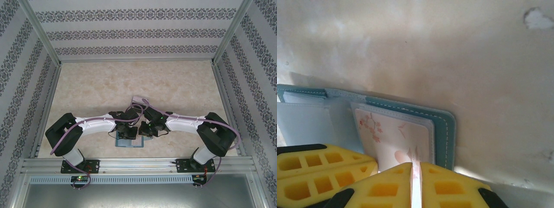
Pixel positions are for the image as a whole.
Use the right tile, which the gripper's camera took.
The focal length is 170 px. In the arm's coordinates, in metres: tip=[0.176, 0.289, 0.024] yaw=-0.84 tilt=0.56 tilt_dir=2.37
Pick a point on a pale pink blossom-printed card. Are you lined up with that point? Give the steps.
Pale pink blossom-printed card: at (392, 135)
Where the gripper would land: (423, 161)
Gap right in the image ~ -0.022 m
Gap up in the image ~ 0.012 m
Image right, in the arm's axes = (cos(yaw), sin(yaw)) = (cos(-0.84), sin(-0.84)) = (0.667, -0.745)
Image up, in the arm's axes = (-sin(yaw), cos(yaw)) = (0.745, 0.667)
Move = gap right * image right + gap up * image up = -0.022 * (0.667, -0.745) + 0.012 * (0.745, 0.667) = (-0.006, 0.024) m
New position = tip + move = (0.176, 0.289) + (-0.006, 0.024) = (0.170, 0.313) m
Distance to move = sqrt((-0.006)**2 + 0.024**2) = 0.025 m
Lined up (within 0.02 m)? 0.025 >= 0.02, so no
